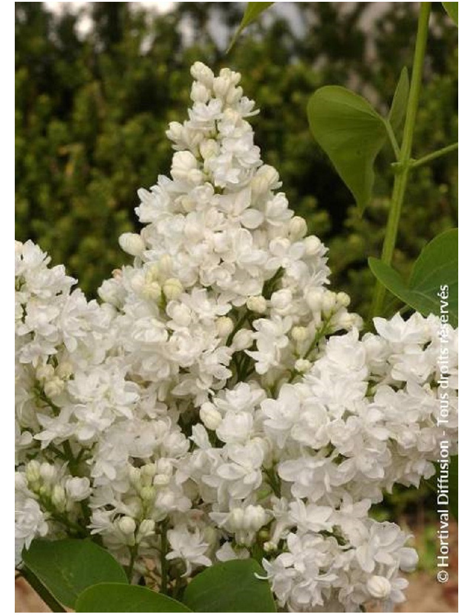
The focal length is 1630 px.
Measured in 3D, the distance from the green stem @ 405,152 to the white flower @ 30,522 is 23.7 cm.
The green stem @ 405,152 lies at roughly 73.3 cm from the camera.
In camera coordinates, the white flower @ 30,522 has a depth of 65.0 cm.
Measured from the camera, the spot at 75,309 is 65.7 cm away.
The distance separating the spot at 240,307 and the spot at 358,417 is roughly 9.2 cm.
